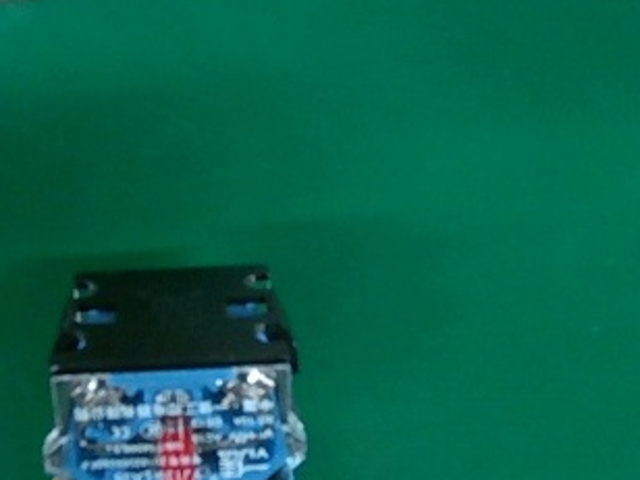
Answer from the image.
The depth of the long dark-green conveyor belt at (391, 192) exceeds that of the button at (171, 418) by 5.7 centimeters.
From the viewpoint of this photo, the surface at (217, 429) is 11.6 centimeters away.
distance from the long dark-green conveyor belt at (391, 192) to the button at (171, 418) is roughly 7.6 centimeters
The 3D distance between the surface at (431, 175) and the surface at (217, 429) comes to 7.9 centimeters.
